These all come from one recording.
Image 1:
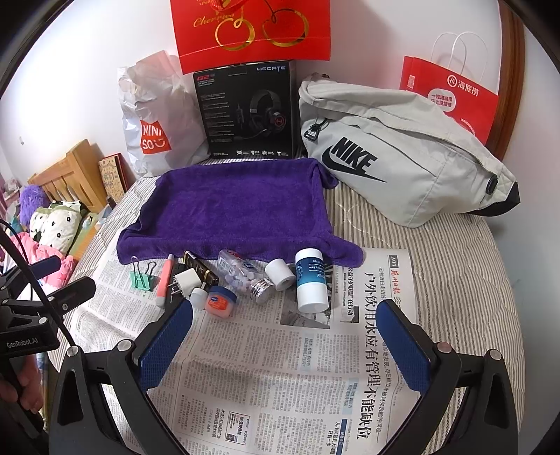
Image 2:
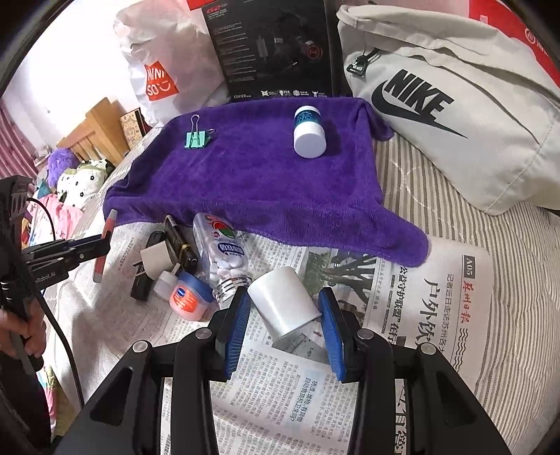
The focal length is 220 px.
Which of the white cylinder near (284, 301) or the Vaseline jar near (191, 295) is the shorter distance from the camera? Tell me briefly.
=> The white cylinder, by the look of it.
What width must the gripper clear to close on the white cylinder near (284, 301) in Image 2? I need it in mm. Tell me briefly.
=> About 27 mm, judging by the image.
